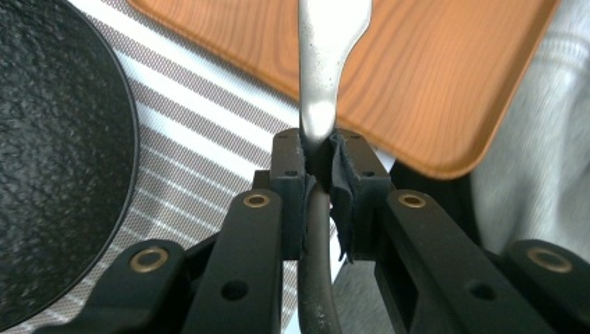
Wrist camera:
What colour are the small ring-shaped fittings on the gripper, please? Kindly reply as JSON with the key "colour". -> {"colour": "brass"}
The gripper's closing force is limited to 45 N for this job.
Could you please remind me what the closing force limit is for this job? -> The closing force limit is 45 N.
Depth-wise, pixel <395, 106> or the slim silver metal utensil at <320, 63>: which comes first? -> slim silver metal utensil at <320, 63>
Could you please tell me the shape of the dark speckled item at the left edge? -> Round, with a curved edge
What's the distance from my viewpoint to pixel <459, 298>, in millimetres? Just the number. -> 48
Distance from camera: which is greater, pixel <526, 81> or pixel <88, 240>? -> pixel <526, 81>
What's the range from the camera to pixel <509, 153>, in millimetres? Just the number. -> 240
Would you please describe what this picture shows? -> A black gripper holds a slim silver metal utensil above a striped cloth, with a wood-look tray, a dark speckled round item and grey fabric around it.
